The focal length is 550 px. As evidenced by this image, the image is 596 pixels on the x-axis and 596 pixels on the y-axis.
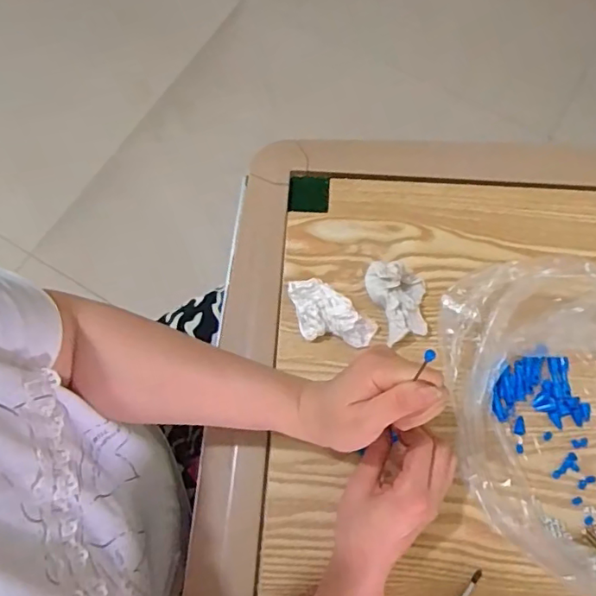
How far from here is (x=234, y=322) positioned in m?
0.577

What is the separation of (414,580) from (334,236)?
0.321 metres

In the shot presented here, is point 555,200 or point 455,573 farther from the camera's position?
point 555,200

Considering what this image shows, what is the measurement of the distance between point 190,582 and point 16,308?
274 millimetres

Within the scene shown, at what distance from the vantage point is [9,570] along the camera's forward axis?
285 mm

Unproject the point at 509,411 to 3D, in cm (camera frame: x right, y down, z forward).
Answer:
(19.0, 10.2, 49.7)

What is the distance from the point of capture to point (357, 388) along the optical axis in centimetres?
35.8

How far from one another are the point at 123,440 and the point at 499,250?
1.301 feet

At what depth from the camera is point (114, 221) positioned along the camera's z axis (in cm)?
139.1

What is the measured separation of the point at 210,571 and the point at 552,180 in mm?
517

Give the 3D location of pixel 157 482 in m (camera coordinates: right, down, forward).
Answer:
(-0.133, 0.175, 0.526)

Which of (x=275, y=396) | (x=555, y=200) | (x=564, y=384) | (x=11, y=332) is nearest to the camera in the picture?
(x=11, y=332)

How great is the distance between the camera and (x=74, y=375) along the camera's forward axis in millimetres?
406

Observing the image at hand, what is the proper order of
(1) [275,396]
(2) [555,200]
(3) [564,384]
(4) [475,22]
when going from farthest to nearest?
(4) [475,22] > (2) [555,200] > (3) [564,384] > (1) [275,396]

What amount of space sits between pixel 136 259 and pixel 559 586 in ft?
3.549

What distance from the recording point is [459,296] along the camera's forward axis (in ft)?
1.587

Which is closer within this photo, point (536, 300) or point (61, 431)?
point (61, 431)

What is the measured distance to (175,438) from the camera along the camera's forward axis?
67.1 cm

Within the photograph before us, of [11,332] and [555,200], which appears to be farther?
[555,200]

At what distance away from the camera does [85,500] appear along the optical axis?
0.381 m

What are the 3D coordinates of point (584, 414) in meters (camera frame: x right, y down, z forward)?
(0.259, 0.105, 0.501)

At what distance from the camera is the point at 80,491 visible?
374 millimetres

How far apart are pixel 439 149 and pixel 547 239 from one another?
0.155m
